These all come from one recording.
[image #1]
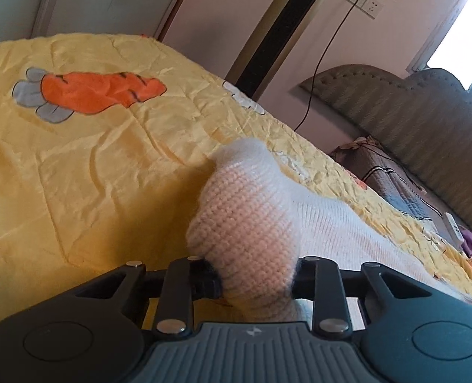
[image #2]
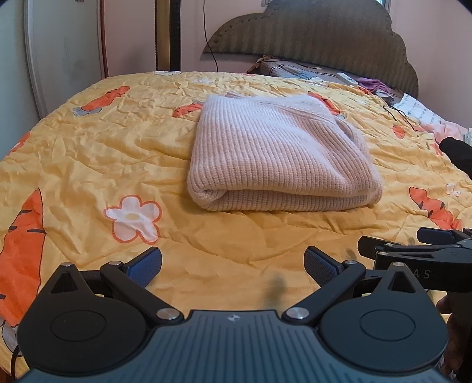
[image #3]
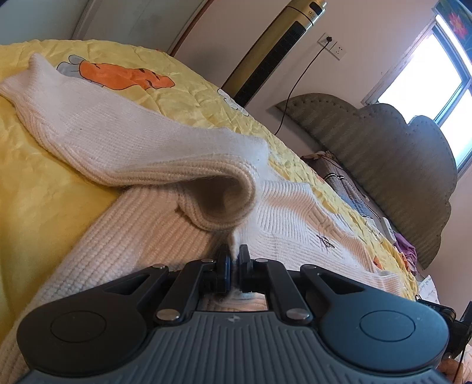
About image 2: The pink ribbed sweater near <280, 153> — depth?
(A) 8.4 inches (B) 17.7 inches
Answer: (A)
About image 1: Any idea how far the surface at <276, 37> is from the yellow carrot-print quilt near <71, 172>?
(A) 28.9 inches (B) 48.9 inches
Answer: (A)
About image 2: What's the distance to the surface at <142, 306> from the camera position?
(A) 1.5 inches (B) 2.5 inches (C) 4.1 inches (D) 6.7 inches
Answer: (B)
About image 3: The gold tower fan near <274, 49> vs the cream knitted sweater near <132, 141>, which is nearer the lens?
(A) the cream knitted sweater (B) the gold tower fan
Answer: (A)
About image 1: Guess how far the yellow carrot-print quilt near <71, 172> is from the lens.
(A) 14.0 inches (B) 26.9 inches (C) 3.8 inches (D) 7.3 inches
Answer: (D)
